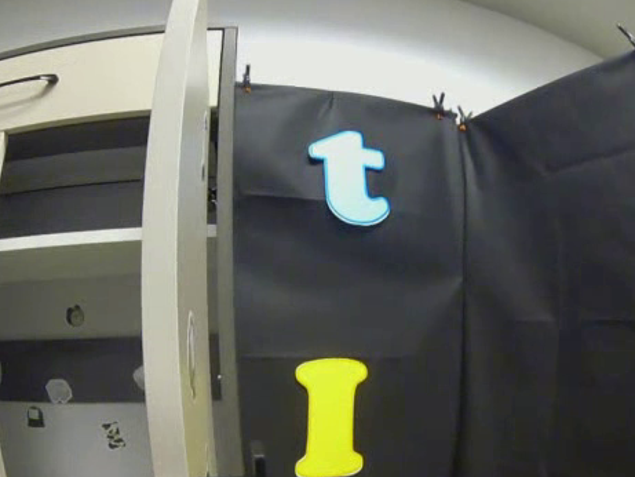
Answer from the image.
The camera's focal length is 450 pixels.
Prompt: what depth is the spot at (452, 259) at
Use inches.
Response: 37.7 inches

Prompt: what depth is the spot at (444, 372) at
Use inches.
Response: 33.8 inches

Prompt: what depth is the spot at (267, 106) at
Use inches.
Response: 38.2 inches

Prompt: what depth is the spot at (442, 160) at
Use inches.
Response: 41.4 inches

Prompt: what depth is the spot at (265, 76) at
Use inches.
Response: 41.5 inches

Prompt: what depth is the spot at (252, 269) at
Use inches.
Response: 31.7 inches

